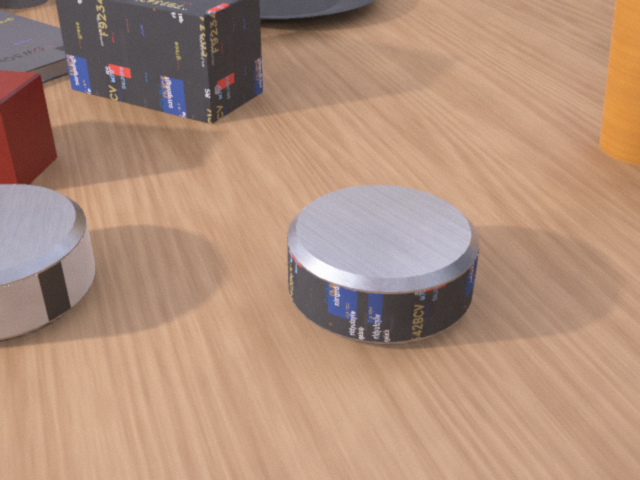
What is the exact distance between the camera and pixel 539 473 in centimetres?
27.1

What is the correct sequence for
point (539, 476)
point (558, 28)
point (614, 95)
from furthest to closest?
point (558, 28) → point (614, 95) → point (539, 476)

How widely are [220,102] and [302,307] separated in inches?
8.82

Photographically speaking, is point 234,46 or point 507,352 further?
point 234,46

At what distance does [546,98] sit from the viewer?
55.3cm

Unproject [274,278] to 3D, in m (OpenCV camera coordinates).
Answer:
(-0.022, 0.018, 0.368)

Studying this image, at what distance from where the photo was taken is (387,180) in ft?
1.476

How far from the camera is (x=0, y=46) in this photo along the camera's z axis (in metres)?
0.604

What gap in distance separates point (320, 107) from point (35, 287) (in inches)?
10.71

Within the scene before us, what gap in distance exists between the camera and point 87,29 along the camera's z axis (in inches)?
20.74

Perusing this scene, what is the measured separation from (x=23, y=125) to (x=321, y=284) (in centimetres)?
21.6

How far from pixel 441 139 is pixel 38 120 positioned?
246 millimetres

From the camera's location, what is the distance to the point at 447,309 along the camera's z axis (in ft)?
1.061

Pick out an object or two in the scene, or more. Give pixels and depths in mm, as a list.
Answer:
- can (382, 264): 317 mm

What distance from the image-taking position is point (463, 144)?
490mm

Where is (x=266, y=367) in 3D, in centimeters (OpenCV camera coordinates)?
(-2.2, 5.2, 31.6)

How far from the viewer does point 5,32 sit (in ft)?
2.076

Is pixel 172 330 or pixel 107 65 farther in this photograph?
pixel 107 65
